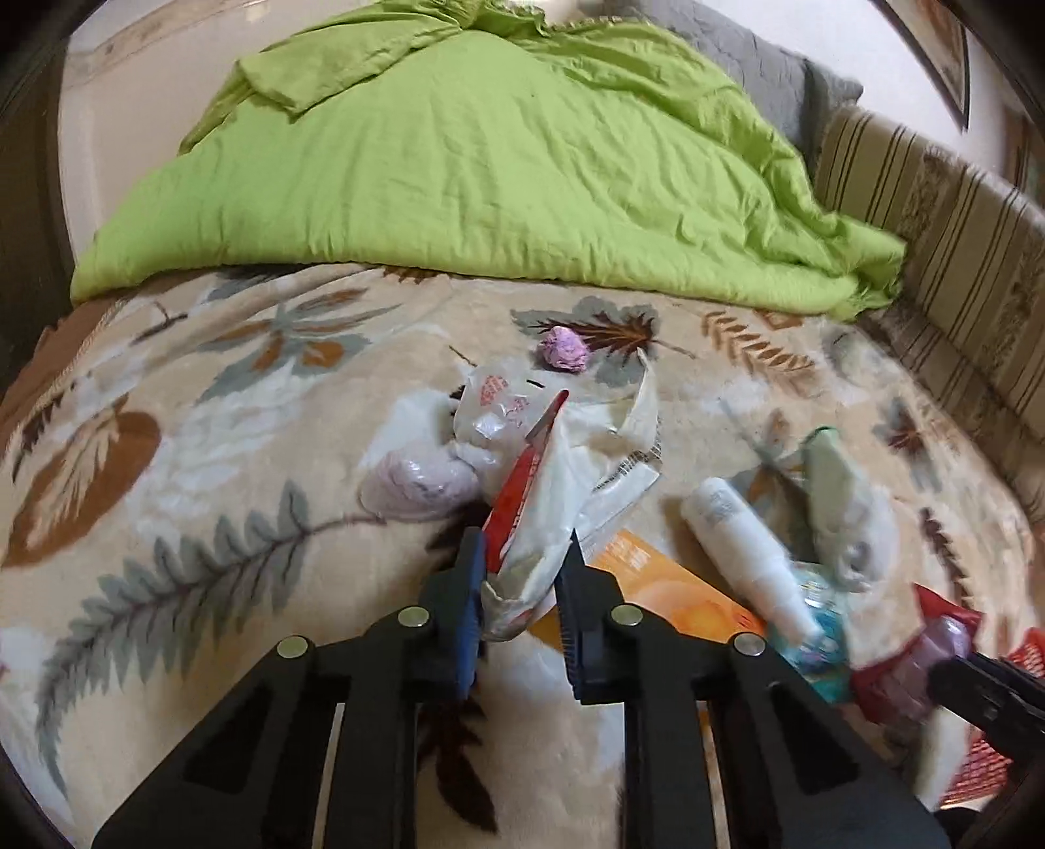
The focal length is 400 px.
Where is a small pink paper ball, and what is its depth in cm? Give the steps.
Location: (563, 347)
Opposite edges: (541, 343), (589, 355)
Size in pixels = sqrt((589 - 541)^2 + (355 - 343)^2) = 49 px
True size: about 3.3 cm
Depth = focal length * true size / size in pixels = 400 * 3.3 / 49 = 26.9 cm
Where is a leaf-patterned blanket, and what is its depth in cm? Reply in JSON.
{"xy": [195, 588], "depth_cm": 12.1}
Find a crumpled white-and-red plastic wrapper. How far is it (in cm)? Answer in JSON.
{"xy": [556, 483], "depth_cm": 11.6}
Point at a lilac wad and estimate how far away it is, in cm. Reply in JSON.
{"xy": [418, 487], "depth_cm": 14.4}
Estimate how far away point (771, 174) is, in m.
0.479
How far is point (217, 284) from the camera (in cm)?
28.9
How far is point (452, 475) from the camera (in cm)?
15.2
